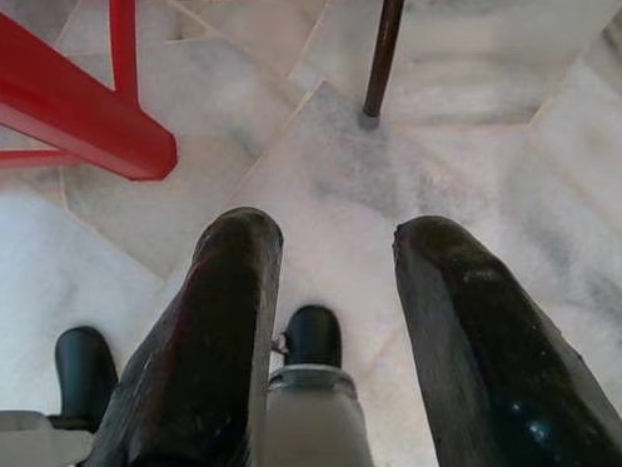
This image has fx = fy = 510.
How far does the surface at (347,29) lie from the point of view of this shot? Roughly is fine. Spell it out. -> Sixty-six centimetres
For the surface at (299,317) and the surface at (64,458), how much farther from the camera is the first? Roughly is fine. Spell it out. -> Fifteen centimetres
Depth to the surface at (413,97), please. Roughly is fine. Spell it out. -> Sixty-five centimetres
In the actual world, the surface at (347,29) is how far from the surface at (299,317)? Roughly is fine. Spell it out. -> Thirty-nine centimetres
Camera distance of the surface at (543,252)? Roughly is fine. Spell it out. -> Sixty-five centimetres
Can you tell how far the surface at (118,252) is from the camera? Roughly is fine. Spell it out. -> Sixty-eight centimetres
What's the distance from my viewpoint to the surface at (565,54)? Roughly is fine. Spell it out. -> Sixty-five centimetres
